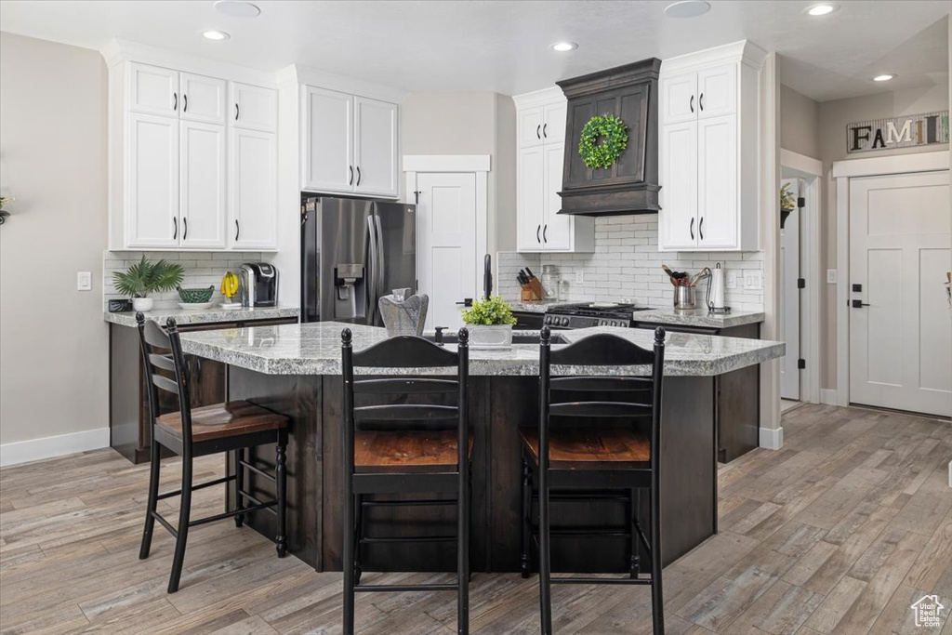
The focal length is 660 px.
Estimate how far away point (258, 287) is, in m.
4.805
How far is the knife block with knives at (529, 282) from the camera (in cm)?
562.9
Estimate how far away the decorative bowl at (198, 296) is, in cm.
452.3
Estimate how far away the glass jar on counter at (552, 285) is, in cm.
581.8
